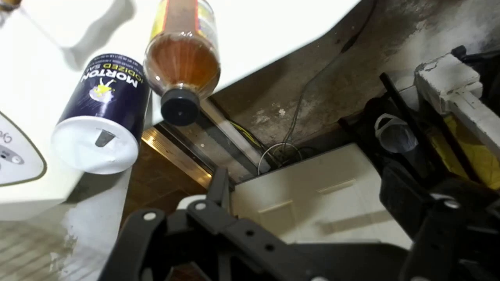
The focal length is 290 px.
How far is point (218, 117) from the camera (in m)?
1.427
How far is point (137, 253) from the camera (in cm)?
8.9
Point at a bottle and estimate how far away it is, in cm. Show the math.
Position in the image: (181, 64)
Opposite edges: (143, 63), (219, 63)
Apparent size = 219 - 143 = 76 px
Physical size ≈ 6.1 cm
Depth = focal length × physical size / apparent size = 290 × 6.1 / 76 = 23.3 cm
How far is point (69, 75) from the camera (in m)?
0.378
